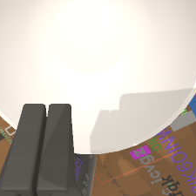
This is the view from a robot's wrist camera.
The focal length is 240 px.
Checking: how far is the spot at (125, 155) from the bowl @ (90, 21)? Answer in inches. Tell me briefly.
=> Approximately 5.1 inches.
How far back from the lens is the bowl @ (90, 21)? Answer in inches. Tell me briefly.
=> Maybe 7.5 inches.
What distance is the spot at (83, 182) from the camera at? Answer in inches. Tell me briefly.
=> Maybe 6.9 inches.
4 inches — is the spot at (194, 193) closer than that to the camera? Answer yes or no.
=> no
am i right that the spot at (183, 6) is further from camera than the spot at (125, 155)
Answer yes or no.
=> no
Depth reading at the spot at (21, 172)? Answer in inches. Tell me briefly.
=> It's 2.2 inches away.
